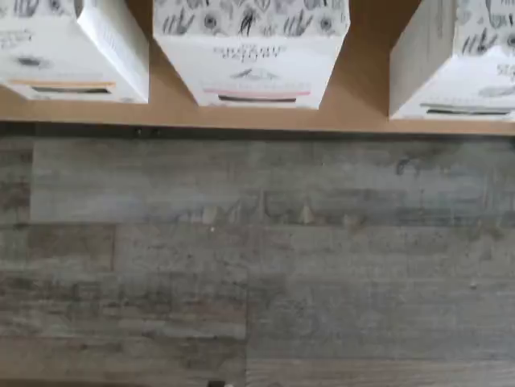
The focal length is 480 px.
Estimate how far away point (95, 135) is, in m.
0.553
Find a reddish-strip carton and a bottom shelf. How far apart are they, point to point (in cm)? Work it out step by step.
Reddish-strip carton: at (253, 64), depth ≈ 34.8 cm
Bottom shelf: at (257, 117), depth ≈ 48.3 cm
Offset in the image plane ≈ 1.3 cm
Depth offset = 48.3 − 34.8 = 13.5 cm
Distance = √(offset in the image plane² + depth offset²) = √(1.3² + 13.5²) = 13.6 cm
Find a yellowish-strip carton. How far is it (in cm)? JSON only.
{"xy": [72, 56], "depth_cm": 36.3}
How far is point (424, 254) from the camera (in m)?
0.539
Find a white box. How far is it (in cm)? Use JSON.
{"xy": [458, 81], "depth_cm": 34.6}
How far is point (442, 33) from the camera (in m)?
0.316
